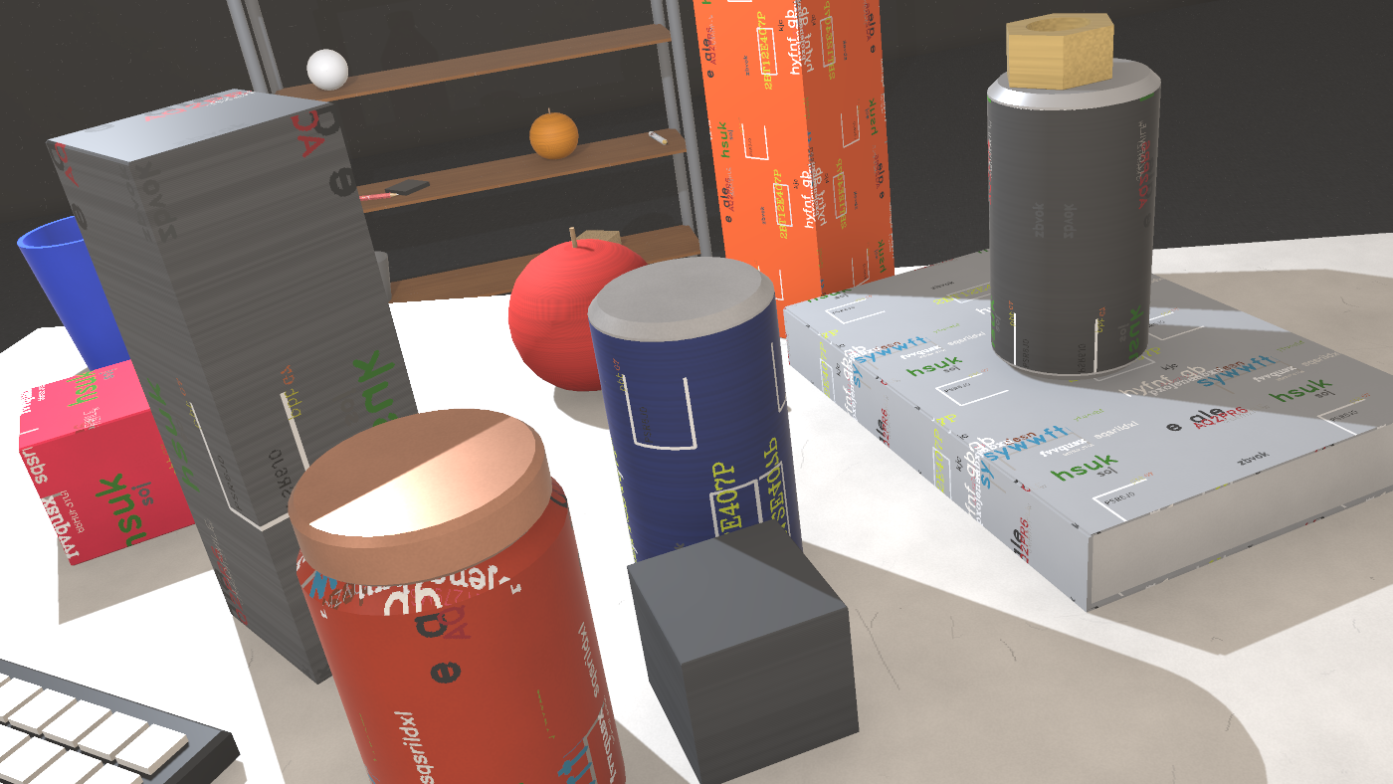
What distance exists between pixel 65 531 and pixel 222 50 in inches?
135.15

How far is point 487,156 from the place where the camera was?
357.2 centimetres

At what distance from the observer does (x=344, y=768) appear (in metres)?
0.391

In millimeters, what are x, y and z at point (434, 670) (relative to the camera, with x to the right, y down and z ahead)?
(-66, 70, 293)

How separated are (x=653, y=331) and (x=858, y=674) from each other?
0.449 feet

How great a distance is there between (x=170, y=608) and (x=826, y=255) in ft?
1.156

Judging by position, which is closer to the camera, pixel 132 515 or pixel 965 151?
pixel 132 515

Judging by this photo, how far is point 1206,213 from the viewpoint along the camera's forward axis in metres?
2.395

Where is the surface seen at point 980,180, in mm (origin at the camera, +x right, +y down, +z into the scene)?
(676, -503, 2765)

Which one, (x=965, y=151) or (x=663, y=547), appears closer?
(x=663, y=547)

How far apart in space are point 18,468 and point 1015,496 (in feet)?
1.716

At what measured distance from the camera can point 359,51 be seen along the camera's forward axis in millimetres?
3639

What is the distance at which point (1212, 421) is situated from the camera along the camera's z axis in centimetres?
45.0

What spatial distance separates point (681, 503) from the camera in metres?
0.409

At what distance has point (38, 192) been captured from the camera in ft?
11.867

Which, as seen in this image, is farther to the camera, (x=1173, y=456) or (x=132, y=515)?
(x=132, y=515)

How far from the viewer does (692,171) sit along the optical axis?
6.480ft

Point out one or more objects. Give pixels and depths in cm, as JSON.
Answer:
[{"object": "block", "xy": [745, 651], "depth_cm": 34.4}, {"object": "box", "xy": [242, 318], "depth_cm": 37.7}]
